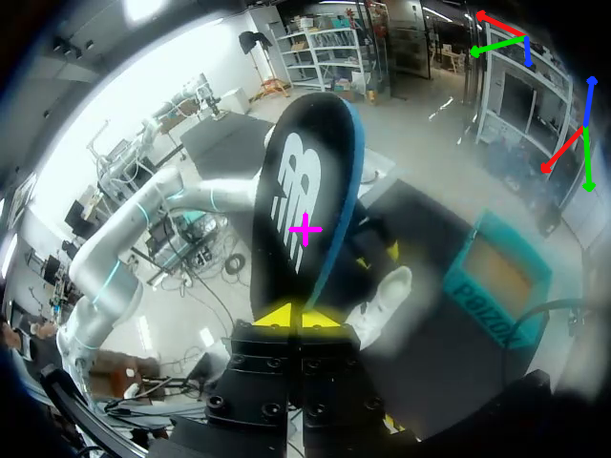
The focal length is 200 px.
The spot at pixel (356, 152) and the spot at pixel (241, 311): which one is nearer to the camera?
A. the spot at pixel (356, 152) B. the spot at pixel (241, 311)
A
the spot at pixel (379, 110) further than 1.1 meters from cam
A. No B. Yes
B
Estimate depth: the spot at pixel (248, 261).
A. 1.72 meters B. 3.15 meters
A
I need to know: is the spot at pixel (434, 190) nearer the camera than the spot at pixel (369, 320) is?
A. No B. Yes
A
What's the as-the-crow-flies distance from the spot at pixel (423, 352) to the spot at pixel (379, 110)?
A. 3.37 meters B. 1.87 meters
A
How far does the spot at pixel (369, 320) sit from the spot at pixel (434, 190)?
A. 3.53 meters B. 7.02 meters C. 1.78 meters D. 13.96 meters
C
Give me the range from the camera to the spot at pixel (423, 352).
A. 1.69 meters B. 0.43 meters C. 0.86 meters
B
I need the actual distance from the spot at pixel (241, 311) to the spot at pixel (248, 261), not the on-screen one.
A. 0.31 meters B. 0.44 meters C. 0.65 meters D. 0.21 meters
B
